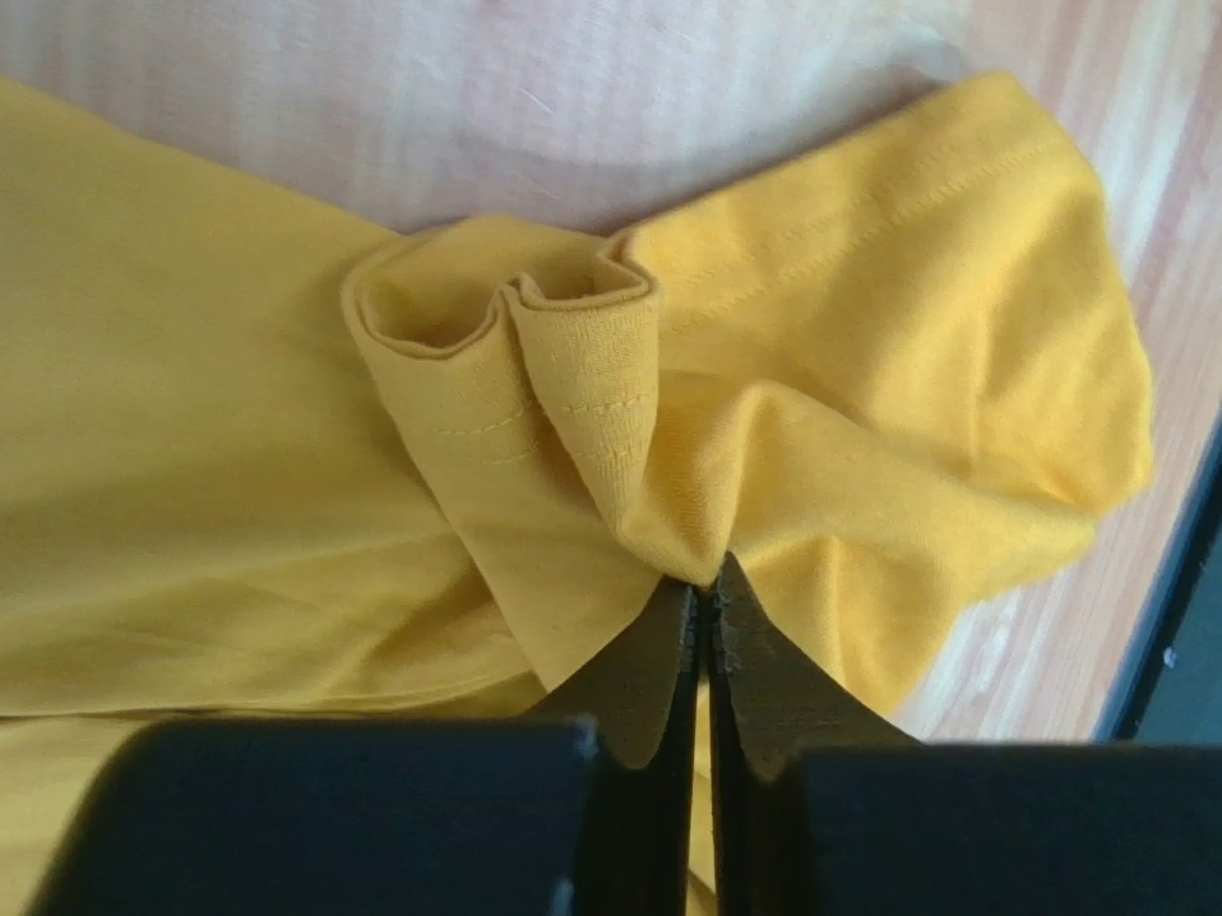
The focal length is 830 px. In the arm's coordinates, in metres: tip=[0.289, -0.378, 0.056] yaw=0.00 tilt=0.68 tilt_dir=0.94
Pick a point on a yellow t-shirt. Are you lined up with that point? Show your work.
Yellow t-shirt: at (879, 346)
Where the gripper would land if lowered straight down: (629, 498)
Error right in the image ~ 0.053 m
Error up in the image ~ 0.032 m
Image right, in the arm's axes = (cos(yaw), sin(yaw)) = (cos(0.00), sin(0.00)) = (1.000, 0.000)
Image up, in the arm's axes = (-sin(yaw), cos(yaw)) = (0.000, 1.000)
Move = error right * image right + error up * image up = 0.053 * (1.000, 0.000) + 0.032 * (0.000, 1.000) = (0.053, 0.032) m
New position = tip + move = (0.289, -0.378) + (0.053, 0.032) = (0.342, -0.346) m
Distance to move = sqrt(0.053**2 + 0.032**2) = 0.062 m
Lined up (within 0.02 m)? 0.062 >= 0.02, so no
